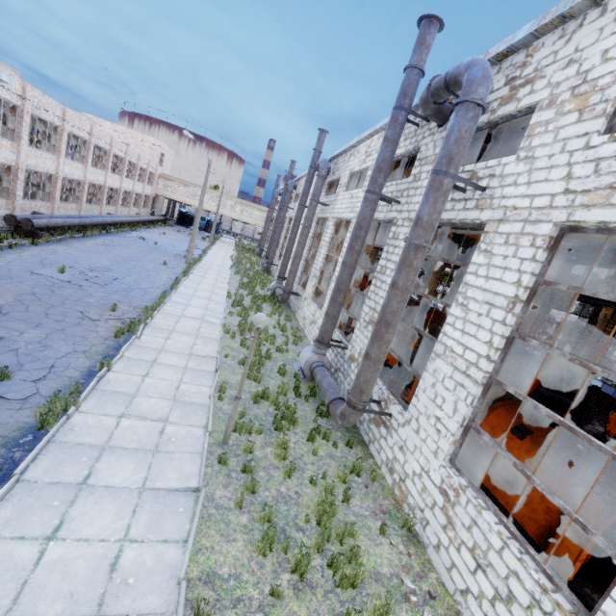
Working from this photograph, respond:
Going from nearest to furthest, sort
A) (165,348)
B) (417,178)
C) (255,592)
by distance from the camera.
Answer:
(255,592) < (417,178) < (165,348)

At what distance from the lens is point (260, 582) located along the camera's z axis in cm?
495

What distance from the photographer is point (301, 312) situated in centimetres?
2023

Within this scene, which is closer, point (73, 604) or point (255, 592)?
point (73, 604)

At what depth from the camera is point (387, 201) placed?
1166 centimetres

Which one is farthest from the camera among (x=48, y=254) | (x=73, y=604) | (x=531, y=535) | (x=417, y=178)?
(x=48, y=254)

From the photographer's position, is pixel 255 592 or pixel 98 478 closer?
pixel 255 592

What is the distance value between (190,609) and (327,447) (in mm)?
4951

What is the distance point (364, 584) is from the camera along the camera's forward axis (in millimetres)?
5422

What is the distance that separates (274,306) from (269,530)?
1624 centimetres

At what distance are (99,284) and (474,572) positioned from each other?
1784 cm

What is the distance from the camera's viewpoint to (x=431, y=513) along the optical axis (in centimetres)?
656

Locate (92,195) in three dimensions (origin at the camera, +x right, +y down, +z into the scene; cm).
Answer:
(-3342, -1742, 4784)

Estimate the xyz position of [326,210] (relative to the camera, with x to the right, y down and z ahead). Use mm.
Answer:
(1242, -6463, 20375)

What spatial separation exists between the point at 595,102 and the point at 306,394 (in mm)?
10328

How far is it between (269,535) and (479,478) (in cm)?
632

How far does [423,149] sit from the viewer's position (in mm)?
10422

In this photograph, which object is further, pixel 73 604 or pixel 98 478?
pixel 98 478

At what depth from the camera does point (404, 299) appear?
7777 mm

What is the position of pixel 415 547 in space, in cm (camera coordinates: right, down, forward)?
(226, 503, 648)

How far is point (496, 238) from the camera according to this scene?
667 cm

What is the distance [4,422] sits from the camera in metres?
6.34

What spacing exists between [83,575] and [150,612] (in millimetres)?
1114
